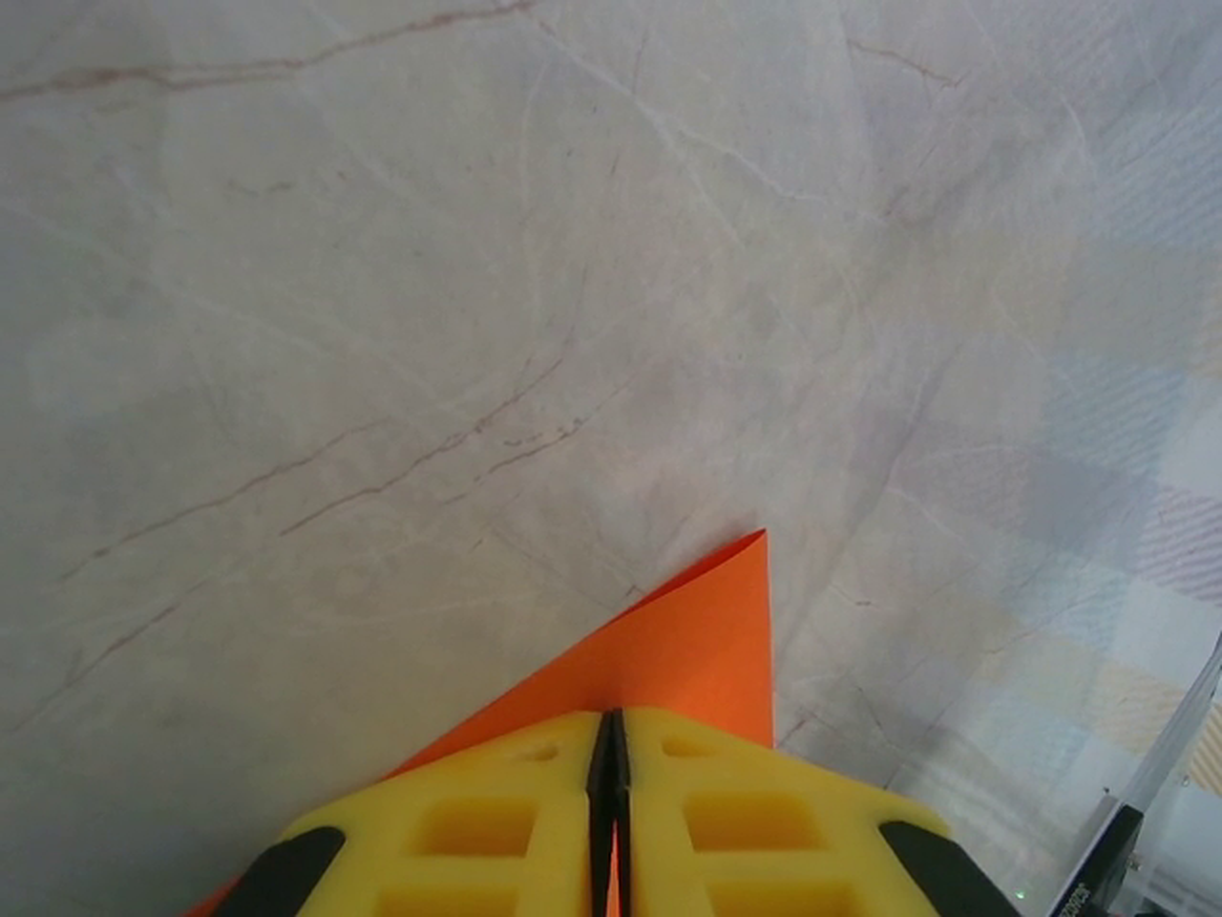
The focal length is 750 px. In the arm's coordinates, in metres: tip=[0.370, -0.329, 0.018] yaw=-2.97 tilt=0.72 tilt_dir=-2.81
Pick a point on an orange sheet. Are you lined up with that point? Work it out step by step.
Orange sheet: pixel (690, 650)
Spot straight below the gripper: (603, 742)
Gap right in the image ≈ 0.015 m
Gap up in the image ≈ 0.008 m
Image right, in the arm's axes = (cos(yaw), sin(yaw)) = (cos(-2.97), sin(-2.97)) = (-0.985, -0.171)
Image up, in the arm's axes = (-sin(yaw), cos(yaw)) = (0.171, -0.985)
Move = gap right × image right + gap up × image up = 0.015 × (-0.985, -0.171) + 0.008 × (0.171, -0.985) = (-0.013, -0.010) m
New position = tip + move = (0.370, -0.329) + (-0.013, -0.010) = (0.357, -0.339) m
Length of the move = √((-0.013)² + (-0.010)²) = 0.016 m
Lined up (within 0.02 m)? 0.016 < 0.02, so yes
